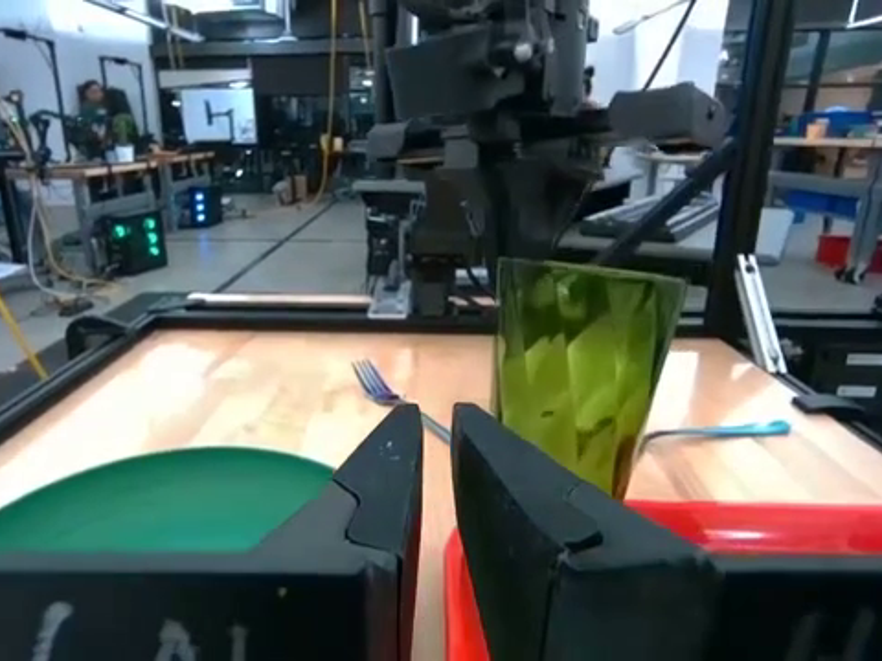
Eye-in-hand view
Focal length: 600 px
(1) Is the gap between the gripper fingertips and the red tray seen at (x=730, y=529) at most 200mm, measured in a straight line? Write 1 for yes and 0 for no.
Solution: 0
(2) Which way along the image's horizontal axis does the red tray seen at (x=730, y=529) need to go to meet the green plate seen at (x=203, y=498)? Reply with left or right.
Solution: left
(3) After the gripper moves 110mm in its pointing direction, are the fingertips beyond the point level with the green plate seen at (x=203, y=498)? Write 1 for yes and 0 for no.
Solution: 0
